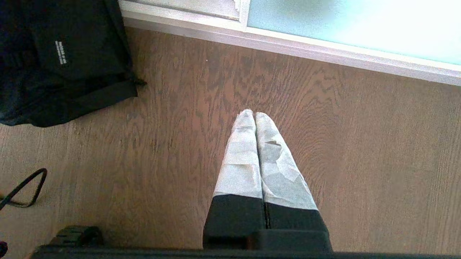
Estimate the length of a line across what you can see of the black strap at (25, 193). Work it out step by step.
True size ≈ 5.5 cm
Edge pixels: (19, 184), (33, 204)
Apparent size = √((33 − 19)² + (204 − 184)²) = 24 px
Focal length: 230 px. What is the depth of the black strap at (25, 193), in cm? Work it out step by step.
Depth = focal length × true size ÷ apparent size = 230 × 5.5 ÷ 24 = 52.7 cm
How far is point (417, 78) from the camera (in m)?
0.53
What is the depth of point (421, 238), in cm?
55.7
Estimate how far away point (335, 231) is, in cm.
55.1
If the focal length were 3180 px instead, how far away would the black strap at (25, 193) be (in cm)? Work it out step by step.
Depth = focal length × true size ÷ apparent size = 3180 × 5.5 ÷ 24 = 728.8 cm
